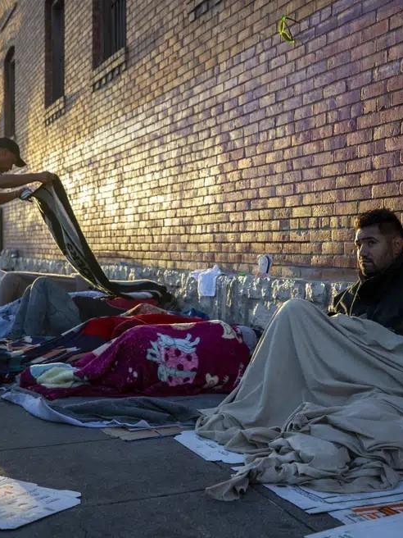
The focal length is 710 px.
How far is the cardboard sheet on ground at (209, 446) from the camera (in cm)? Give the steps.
Edges: (177, 434), (239, 464)
Actual size ≈ 34.2 cm
Size in the image = √((239 - 177)² + (464 - 434)²) = 69 px
Depth = focal length · actual size / size in the image = 710 · 34.2 / 69 = 351.9 cm
